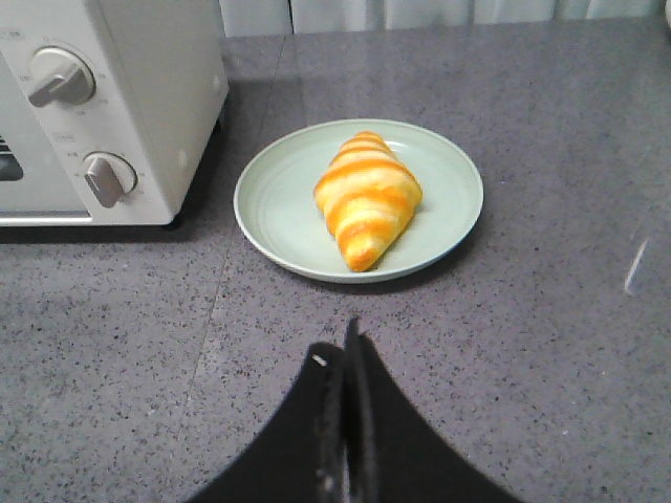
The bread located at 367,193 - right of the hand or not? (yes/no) Yes.
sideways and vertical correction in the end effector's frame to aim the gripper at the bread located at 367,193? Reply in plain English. The in-plane displacement from the gripper axis to the bread located at 367,193 amounts to 2.1 cm right and 3.0 cm down.
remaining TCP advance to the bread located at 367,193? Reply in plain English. The forward distance from the fingertips along the gripper's pointing direction to the bread located at 367,193 is 26.7 cm.
